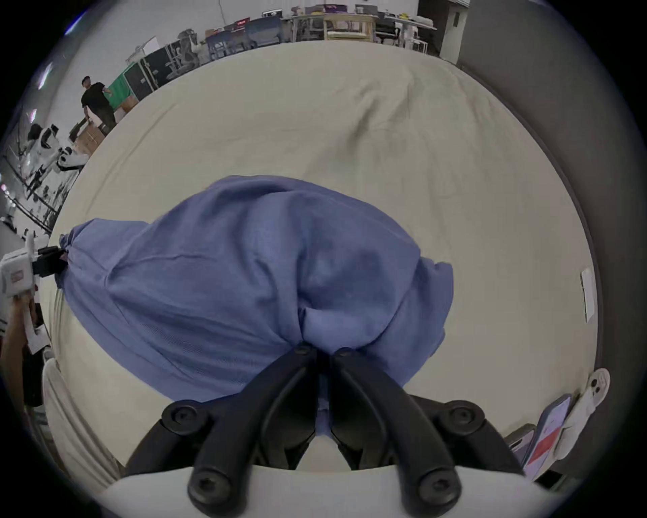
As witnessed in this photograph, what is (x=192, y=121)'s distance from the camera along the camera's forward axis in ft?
0.719

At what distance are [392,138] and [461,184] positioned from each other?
0.085 meters

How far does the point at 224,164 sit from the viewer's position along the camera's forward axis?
166 mm

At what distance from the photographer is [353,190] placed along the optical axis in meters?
0.146

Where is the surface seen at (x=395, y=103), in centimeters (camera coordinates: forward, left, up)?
(19.8, -10.1, 21.8)

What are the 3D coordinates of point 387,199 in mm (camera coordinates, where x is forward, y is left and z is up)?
(143, -51, 48)

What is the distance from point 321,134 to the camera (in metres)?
0.171

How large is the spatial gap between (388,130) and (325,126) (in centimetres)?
6.9

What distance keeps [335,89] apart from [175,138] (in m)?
0.263

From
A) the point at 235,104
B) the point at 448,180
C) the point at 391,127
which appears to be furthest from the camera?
the point at 235,104

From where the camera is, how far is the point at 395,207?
0.465ft

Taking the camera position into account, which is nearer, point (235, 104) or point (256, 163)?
point (256, 163)

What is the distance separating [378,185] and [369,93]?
195mm

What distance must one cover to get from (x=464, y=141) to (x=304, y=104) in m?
0.215

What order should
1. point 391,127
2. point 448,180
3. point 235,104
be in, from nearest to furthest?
point 448,180 < point 391,127 < point 235,104

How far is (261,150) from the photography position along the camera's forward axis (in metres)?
0.168

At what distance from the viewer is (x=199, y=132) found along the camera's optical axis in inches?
7.86

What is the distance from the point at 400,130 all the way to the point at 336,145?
0.083 m

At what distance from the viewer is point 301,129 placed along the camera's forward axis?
0.580 ft

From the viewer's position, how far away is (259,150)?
0.552 ft

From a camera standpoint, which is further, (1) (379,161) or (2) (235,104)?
(2) (235,104)

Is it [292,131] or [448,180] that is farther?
[292,131]

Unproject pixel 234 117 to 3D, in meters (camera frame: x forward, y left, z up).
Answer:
(0.202, 0.124, 0.198)
